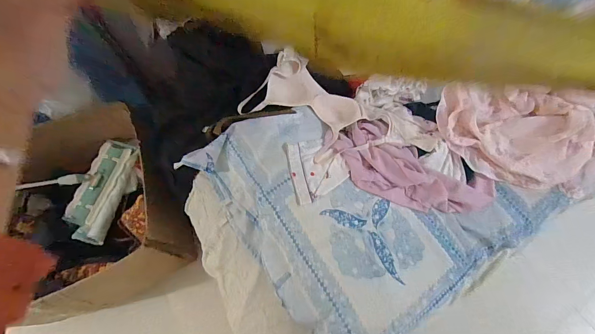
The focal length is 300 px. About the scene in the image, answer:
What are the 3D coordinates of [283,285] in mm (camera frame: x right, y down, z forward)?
(-27, 234, 612)

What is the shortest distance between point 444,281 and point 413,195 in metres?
0.194

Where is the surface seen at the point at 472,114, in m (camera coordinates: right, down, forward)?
(0.449, -0.136, 0.762)

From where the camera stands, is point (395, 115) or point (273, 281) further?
point (395, 115)

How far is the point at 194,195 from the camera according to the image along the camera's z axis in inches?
31.74

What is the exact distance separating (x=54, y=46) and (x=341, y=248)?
114.6cm

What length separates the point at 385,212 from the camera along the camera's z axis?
0.678m

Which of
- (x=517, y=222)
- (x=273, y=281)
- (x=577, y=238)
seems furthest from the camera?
(x=577, y=238)

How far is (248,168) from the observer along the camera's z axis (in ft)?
2.250

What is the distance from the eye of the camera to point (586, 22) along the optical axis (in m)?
0.297

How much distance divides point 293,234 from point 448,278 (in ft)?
1.082

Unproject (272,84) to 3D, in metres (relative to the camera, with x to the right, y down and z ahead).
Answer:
(-0.063, -0.215, 0.789)

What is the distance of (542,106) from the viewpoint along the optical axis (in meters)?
0.768

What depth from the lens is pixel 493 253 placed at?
71.6cm

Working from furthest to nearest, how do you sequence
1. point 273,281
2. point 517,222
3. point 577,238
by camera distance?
point 577,238 > point 517,222 > point 273,281

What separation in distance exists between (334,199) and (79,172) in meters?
1.042

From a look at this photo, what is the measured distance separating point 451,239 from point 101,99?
126.2 cm

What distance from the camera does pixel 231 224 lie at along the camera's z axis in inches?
28.38

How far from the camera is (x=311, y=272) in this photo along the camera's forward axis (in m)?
0.592

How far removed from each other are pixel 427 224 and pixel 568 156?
0.425 m

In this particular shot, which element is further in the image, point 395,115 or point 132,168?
point 132,168

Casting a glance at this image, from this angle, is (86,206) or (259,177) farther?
(86,206)

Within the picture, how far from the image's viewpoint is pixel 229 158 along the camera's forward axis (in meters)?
0.719
